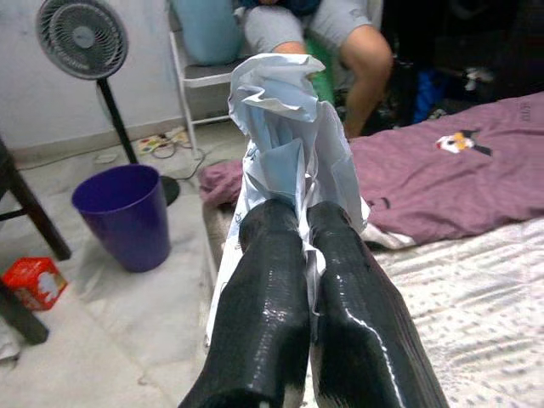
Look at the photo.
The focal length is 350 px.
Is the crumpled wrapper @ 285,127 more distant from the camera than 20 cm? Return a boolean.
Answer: False
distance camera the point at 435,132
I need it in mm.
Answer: Looks like 887 mm.
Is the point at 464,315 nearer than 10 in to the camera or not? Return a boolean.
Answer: False
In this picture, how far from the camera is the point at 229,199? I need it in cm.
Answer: I'd estimate 69 cm.
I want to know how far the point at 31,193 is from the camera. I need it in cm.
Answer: Approximately 108 cm.
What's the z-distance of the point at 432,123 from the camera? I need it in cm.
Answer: Depth: 93 cm.
